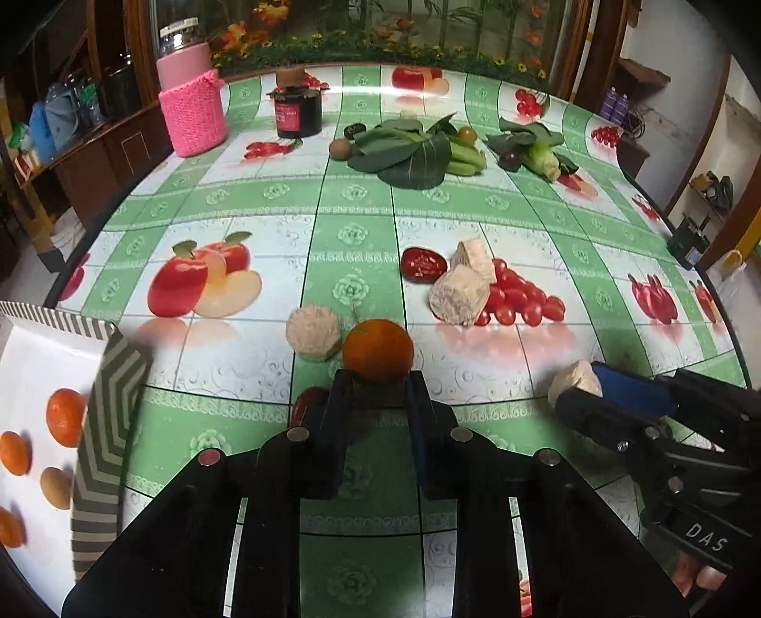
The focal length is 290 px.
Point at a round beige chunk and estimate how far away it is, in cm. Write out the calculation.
Position in the image: (314, 332)
Opposite edges: (311, 303), (314, 361)
Apparent span = sqrt((314 - 311)^2 + (361 - 303)^2) = 58 px
Physical span: about 2.8 cm
Distance = focal length * physical span / apparent span = 290 * 2.8 / 58 = 14.0 cm
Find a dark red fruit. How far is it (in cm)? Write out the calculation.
Position in the image: (424, 265)
Opposite edges: (419, 284), (427, 248)
Apparent span = sqrt((427 - 419)^2 + (284 - 248)^2) = 37 px
Physical span: about 2.1 cm
Distance = focal length * physical span / apparent span = 290 * 2.1 / 37 = 16.5 cm
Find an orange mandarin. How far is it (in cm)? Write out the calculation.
Position in the image: (378, 349)
Opposite edges: (342, 348), (413, 353)
Apparent span = sqrt((413 - 342)^2 + (353 - 348)^2) = 71 px
Physical span: about 3.1 cm
Distance = focal length * physical span / apparent span = 290 * 3.1 / 71 = 12.7 cm
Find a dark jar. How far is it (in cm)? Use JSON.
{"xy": [298, 111], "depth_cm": 26.8}
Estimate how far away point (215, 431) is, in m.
0.117
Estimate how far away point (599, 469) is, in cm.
11.1
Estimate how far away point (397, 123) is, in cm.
25.4
